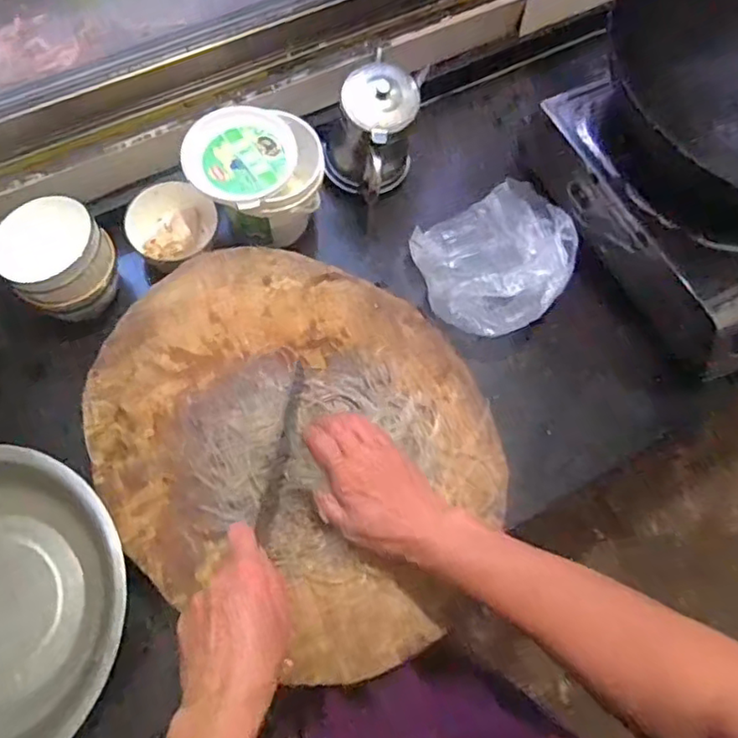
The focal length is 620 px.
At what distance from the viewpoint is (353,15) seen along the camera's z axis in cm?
72.1

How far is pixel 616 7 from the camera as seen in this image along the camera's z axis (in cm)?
76.7

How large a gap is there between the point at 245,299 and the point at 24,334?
28.5cm

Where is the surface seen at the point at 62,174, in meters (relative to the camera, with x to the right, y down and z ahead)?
(-0.355, -0.225, 0.647)

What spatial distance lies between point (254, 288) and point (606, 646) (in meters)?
0.43

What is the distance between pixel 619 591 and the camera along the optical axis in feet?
1.45

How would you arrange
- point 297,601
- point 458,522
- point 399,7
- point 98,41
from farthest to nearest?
point 399,7 > point 98,41 > point 297,601 > point 458,522

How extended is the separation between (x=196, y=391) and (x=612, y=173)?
54.0cm

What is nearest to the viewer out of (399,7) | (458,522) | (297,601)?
(458,522)

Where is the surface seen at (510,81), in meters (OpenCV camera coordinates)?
(0.190, -0.401, 0.841)

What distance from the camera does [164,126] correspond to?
26.20 inches

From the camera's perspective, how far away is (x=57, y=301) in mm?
623

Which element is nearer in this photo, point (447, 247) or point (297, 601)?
point (297, 601)

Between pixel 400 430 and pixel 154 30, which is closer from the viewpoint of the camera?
pixel 400 430

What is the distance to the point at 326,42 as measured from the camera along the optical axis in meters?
0.72

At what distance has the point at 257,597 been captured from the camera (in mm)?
458

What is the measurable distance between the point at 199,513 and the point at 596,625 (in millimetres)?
332

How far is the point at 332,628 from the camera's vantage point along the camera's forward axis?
1.851ft

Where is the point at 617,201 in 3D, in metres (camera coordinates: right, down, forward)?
(0.281, -0.199, 0.737)

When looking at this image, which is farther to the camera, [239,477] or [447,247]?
[447,247]

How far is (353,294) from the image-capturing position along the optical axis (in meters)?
0.67

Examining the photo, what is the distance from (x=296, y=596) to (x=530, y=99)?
2.300 feet

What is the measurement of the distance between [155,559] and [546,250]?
20.47 inches
